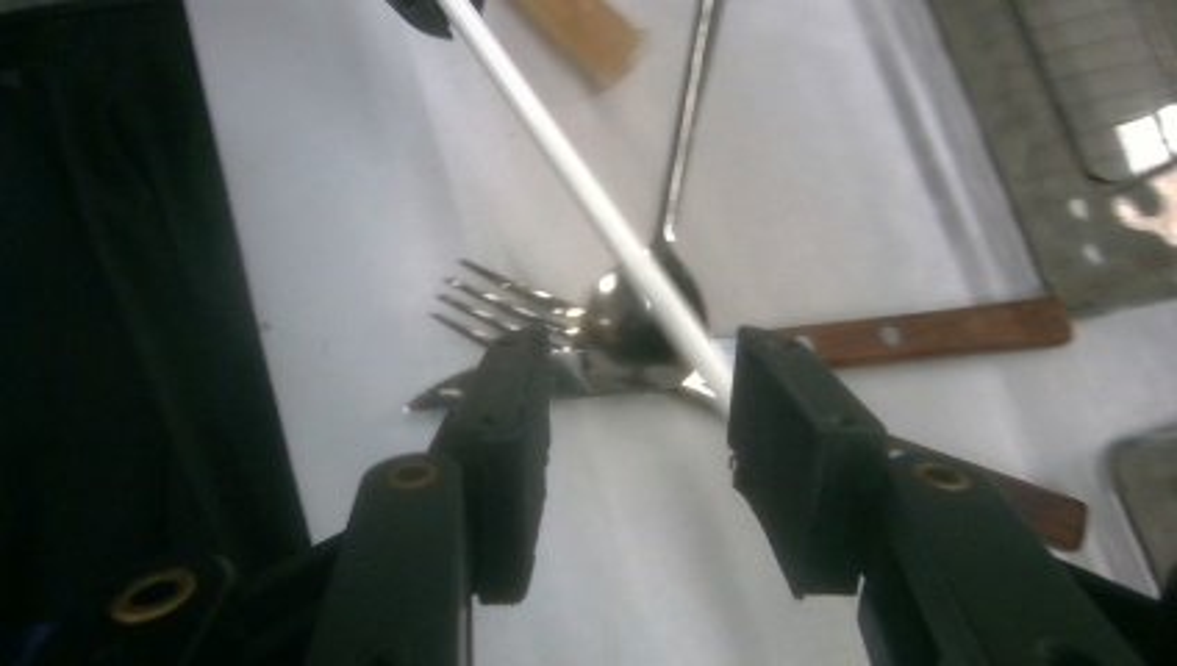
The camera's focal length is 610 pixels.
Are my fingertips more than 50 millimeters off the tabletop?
Yes
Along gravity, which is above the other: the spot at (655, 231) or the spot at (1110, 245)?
It's the spot at (1110, 245).
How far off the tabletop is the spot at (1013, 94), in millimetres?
Its height is 21 millimeters.
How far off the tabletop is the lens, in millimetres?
It's 185 millimeters up.
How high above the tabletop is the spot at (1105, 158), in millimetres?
It's 39 millimeters up.
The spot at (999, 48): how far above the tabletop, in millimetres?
Its height is 22 millimeters.
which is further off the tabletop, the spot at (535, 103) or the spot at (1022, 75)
The spot at (1022, 75) is higher.
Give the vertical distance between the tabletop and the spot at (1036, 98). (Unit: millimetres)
It's 27 millimeters up.
